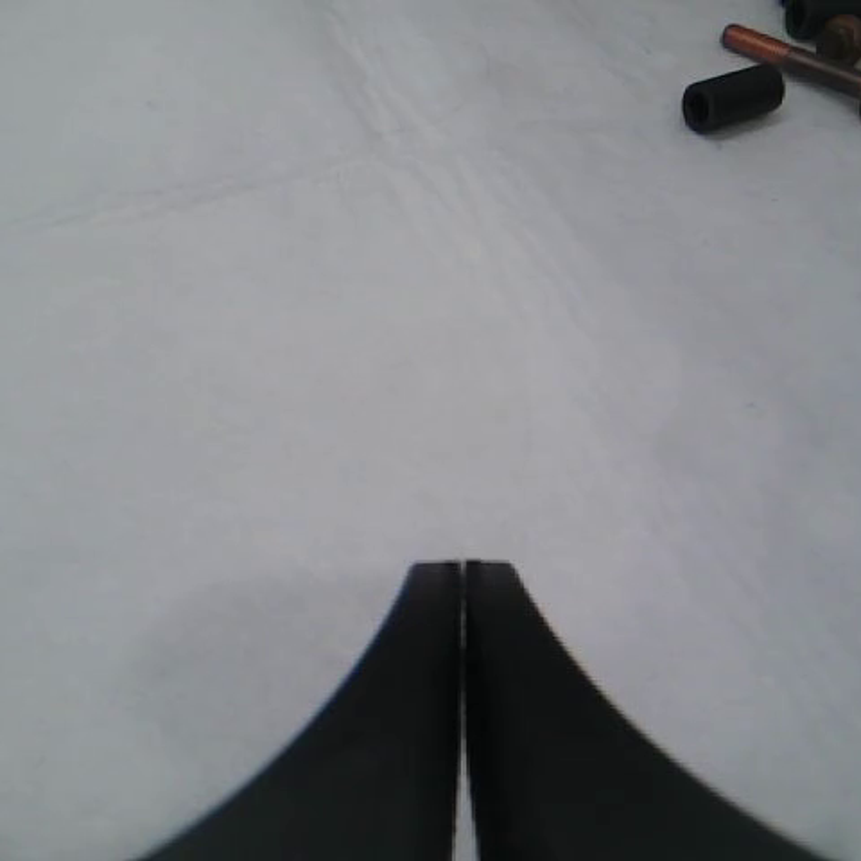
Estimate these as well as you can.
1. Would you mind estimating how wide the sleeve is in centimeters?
1.9
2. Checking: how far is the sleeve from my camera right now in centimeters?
33.0
